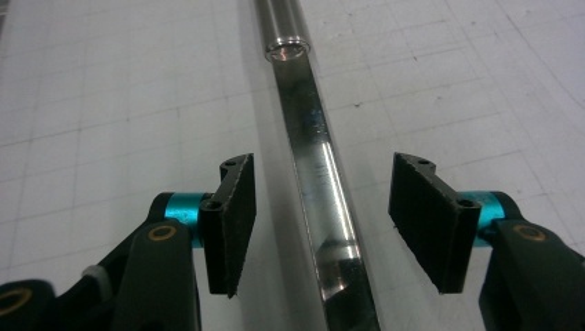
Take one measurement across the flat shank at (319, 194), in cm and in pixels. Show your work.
Real span ≈ 1.7 cm
Edges: (302, 198), (343, 189)
Apparent span = √((343 − 302)² + (198 − 189)²) = 42 px
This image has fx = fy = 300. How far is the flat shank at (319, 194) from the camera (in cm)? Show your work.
Distance from the camera = focal length × real span / apparent span = 300 × 1.7 / 42 = 12.1 cm
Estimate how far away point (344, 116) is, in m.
0.14
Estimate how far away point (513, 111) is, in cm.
13.4
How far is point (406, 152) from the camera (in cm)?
12.9
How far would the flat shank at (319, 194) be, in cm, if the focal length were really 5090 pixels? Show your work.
Distance from the camera = focal length × real span / apparent span = 5090 × 1.7 / 42 = 206.0 cm
